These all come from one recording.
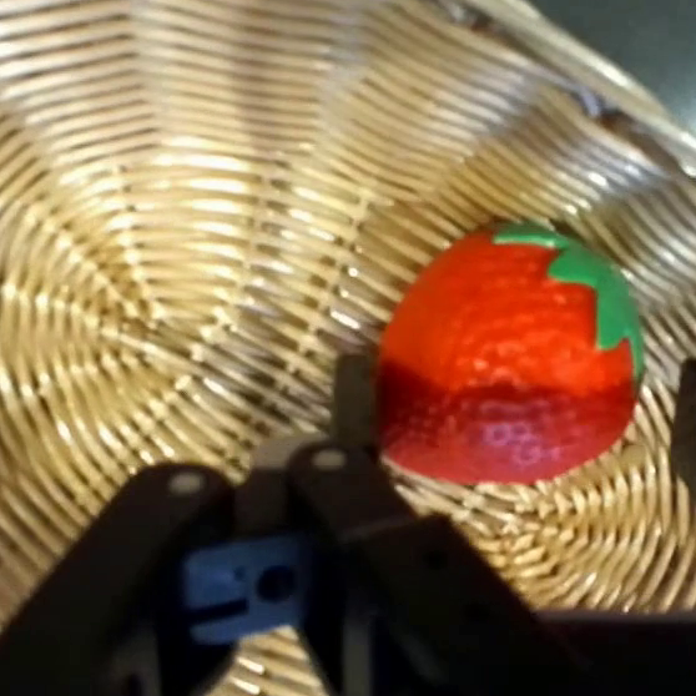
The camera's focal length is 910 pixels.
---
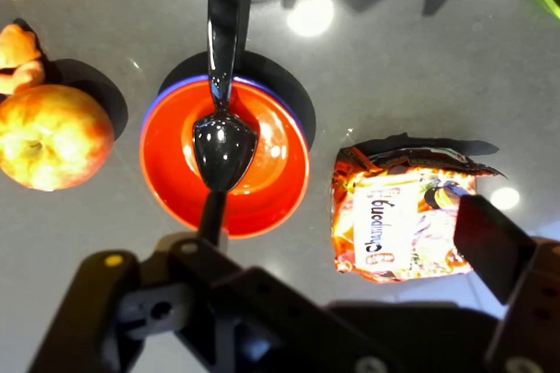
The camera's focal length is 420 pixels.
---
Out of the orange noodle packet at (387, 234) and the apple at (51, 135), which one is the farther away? Out of the orange noodle packet at (387, 234) and the apple at (51, 135), the one further from the camera is the orange noodle packet.
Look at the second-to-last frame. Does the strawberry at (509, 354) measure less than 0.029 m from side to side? no
